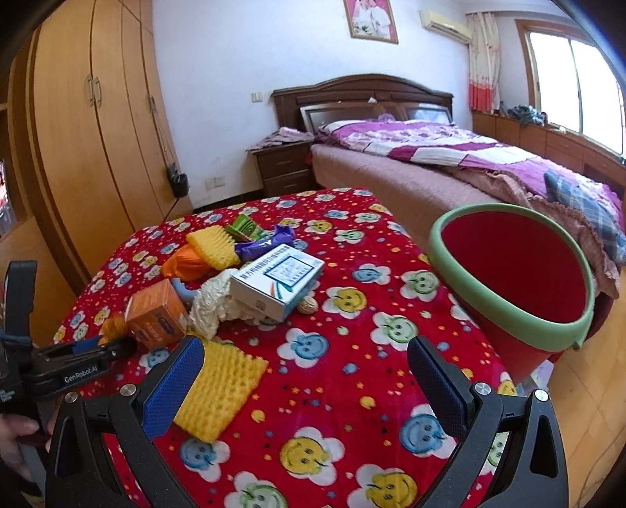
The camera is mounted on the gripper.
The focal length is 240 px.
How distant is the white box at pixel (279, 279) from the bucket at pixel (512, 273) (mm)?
372
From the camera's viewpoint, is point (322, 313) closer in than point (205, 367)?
no
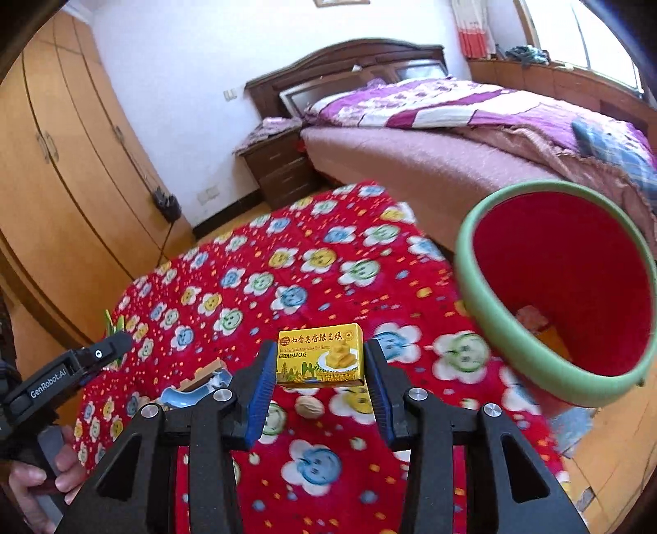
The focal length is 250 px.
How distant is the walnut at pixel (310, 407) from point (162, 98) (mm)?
2118
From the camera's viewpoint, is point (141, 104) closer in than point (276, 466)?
no
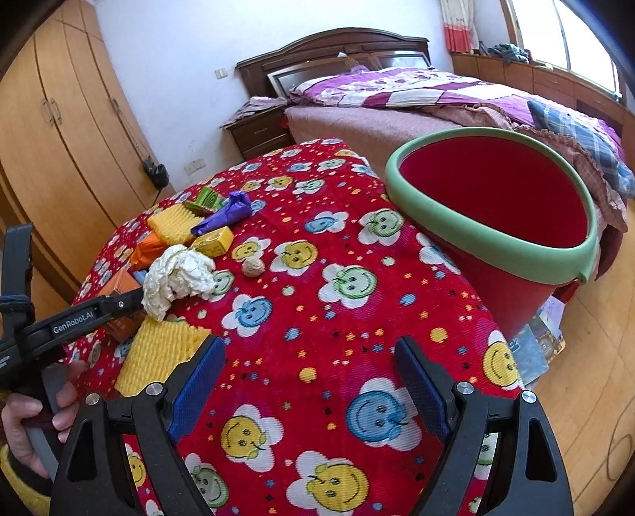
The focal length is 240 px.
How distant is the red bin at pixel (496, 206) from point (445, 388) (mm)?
345
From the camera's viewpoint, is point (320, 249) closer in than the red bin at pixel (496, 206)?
yes
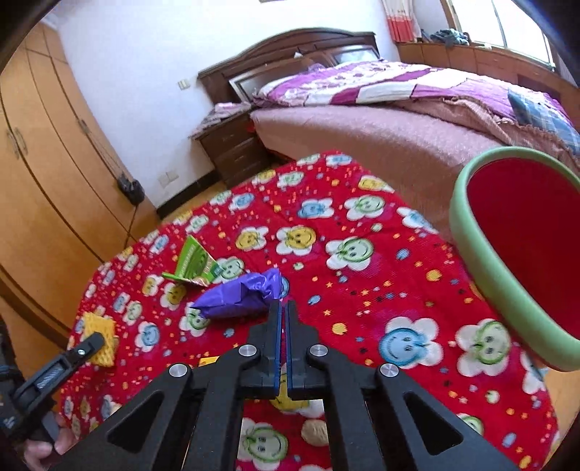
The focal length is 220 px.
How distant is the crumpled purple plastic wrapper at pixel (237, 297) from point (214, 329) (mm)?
45
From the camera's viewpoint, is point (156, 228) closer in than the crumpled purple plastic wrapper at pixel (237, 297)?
no
